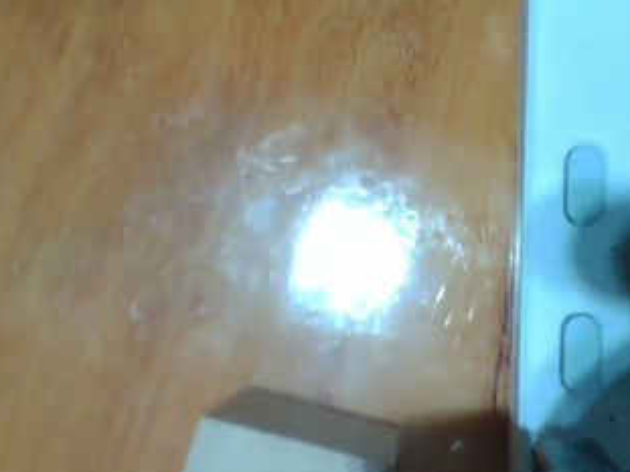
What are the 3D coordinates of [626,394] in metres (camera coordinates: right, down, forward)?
(0.071, 0.036, 0.202)

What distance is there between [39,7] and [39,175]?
5.0 centimetres

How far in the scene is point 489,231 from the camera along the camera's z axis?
0.260 metres

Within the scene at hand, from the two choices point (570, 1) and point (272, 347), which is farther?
point (272, 347)

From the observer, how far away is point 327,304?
0.267 meters

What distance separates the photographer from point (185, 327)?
27.3 cm

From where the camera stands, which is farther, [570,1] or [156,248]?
[156,248]

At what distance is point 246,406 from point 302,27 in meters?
0.110

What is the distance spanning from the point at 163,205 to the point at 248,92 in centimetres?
4.2

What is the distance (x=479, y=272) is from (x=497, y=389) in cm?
3.4

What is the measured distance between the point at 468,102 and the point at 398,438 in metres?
0.098

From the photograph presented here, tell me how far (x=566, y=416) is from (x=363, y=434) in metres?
0.059

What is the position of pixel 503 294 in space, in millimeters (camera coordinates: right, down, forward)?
(54, 17, 259)

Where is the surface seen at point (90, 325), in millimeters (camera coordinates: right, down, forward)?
(-66, 26, 278)

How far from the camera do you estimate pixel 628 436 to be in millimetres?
201

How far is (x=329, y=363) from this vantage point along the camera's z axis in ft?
0.873

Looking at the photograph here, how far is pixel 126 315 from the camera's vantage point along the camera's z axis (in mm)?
276

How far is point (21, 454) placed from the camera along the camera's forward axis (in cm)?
27.9

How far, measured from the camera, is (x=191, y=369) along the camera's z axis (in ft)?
0.894

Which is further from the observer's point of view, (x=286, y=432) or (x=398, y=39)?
(x=398, y=39)

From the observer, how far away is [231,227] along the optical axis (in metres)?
0.272
